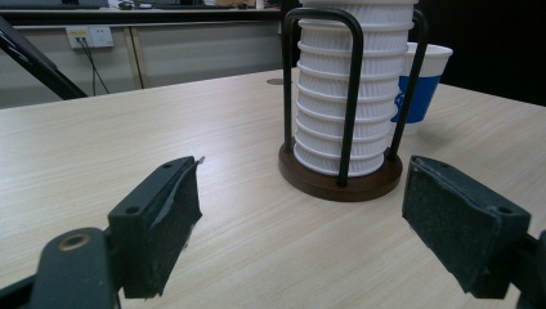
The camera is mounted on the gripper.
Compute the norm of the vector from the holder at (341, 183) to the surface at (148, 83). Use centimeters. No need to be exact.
154 cm
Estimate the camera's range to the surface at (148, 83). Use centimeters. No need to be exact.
151 cm
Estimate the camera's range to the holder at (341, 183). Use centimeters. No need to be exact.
21 cm
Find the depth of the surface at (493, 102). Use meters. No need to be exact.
0.43 m
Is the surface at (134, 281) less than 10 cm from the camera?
Yes
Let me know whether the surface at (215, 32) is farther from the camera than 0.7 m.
Yes
